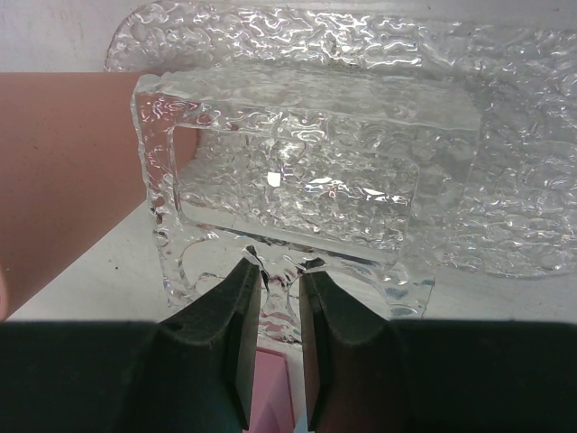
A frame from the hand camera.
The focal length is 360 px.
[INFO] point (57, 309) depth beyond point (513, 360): 35.3 centimeters
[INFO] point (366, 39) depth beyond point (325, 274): 4.7 centimeters
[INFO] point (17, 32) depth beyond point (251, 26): 5.0 centimeters
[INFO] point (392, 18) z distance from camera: 15.1 centimeters
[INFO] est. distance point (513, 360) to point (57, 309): 45.4 centimeters
